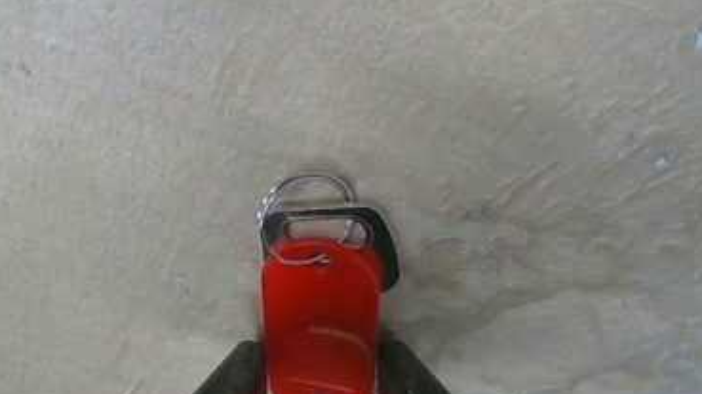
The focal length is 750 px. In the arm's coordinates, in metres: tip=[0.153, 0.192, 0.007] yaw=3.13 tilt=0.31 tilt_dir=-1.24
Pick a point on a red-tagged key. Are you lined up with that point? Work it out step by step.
Red-tagged key: pixel (322, 318)
Going straight down, the gripper lands at: (320, 357)
Error right in the picture ≈ 0.001 m
Error up in the picture ≈ 0.013 m
Picture right, in the arm's axes = (cos(yaw), sin(yaw)) = (cos(3.13), sin(3.13)) = (-1.000, 0.012)
Picture up, in the arm's axes = (-sin(yaw), cos(yaw)) = (-0.012, -1.000)
Move = error right * picture right + error up * picture up = 0.001 * (-1.000, 0.012) + 0.013 * (-0.012, -1.000) = (-0.001, -0.013) m
New position = tip + move = (0.153, 0.192) + (-0.001, -0.013) = (0.152, 0.179) m
Length of the move = sqrt((-0.001)^2 + (-0.013)^2) = 0.013 m
Lined up (within 0.02 m)? 0.013 < 0.02, so yes
